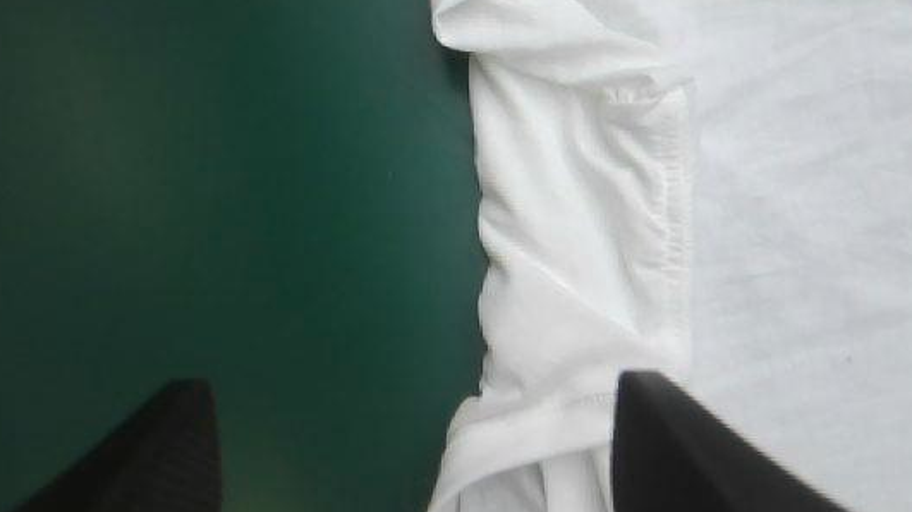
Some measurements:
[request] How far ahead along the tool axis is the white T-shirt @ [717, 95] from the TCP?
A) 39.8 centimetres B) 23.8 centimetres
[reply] B) 23.8 centimetres
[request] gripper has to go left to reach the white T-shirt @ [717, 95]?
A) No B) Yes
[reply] A) No
